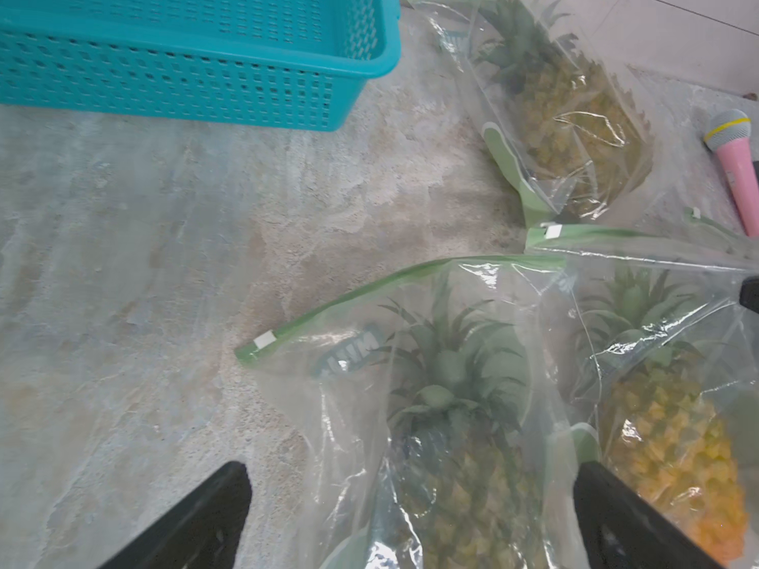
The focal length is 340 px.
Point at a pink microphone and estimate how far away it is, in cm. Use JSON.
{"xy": [728, 129], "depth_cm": 48.4}
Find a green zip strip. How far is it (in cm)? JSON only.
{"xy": [249, 354], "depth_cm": 25.6}
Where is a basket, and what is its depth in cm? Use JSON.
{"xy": [151, 56], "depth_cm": 22.5}
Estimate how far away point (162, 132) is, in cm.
28.8
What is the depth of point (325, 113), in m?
0.300
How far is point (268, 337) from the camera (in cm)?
25.9
